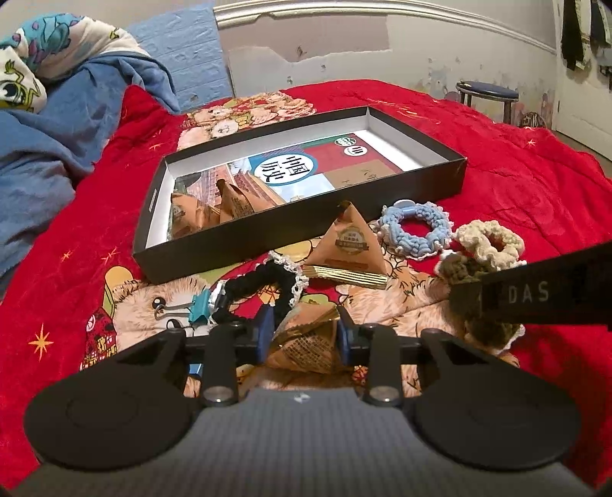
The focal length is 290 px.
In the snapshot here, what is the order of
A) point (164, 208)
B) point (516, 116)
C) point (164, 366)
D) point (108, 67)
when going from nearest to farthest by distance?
point (164, 366) < point (164, 208) < point (108, 67) < point (516, 116)

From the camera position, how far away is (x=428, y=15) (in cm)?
95.0

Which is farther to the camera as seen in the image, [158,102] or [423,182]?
[158,102]

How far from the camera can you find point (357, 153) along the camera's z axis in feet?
1.14

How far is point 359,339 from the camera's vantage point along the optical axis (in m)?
0.10

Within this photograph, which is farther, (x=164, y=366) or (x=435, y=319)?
(x=435, y=319)

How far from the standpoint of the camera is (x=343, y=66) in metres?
1.01

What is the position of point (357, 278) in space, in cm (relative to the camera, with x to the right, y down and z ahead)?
(3.9, 2.4, 19.6)

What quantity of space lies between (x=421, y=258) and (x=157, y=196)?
11.26 inches

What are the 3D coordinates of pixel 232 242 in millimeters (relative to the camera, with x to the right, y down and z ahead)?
(-56, -1, 222)

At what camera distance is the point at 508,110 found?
0.89 meters

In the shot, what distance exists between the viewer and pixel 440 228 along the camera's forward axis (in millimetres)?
217

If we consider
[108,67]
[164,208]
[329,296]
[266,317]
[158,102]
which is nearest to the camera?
[266,317]

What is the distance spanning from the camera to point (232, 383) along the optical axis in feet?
0.21

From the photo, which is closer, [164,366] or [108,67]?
[164,366]

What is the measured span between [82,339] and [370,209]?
28.0cm

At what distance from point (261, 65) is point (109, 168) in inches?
28.19

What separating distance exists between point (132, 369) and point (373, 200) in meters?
0.22

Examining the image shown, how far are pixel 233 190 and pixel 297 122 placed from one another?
21.2 centimetres

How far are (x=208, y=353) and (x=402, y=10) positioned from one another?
1459mm

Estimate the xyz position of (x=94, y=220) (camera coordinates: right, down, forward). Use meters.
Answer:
(-0.291, -0.033, 0.321)

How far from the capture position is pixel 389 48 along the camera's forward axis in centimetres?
101.8

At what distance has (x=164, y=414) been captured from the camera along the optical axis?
0.159ft
